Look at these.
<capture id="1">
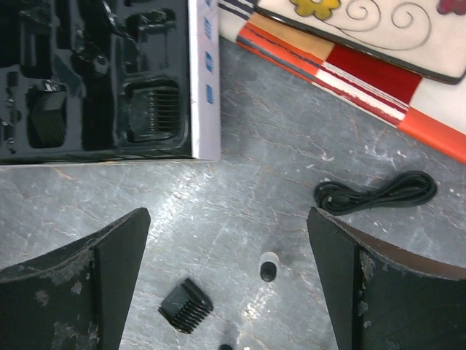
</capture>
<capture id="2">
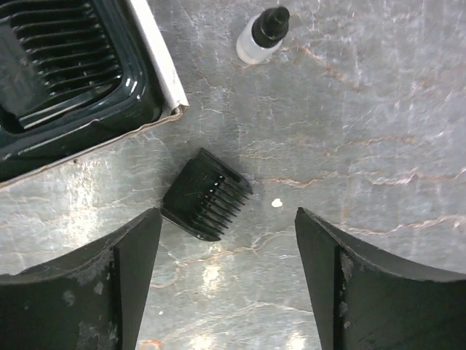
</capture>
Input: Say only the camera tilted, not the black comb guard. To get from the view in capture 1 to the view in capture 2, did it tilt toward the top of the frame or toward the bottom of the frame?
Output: Toward the bottom of the frame
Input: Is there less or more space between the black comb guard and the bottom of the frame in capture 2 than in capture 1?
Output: More
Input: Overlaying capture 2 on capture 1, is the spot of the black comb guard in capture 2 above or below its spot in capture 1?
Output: Above
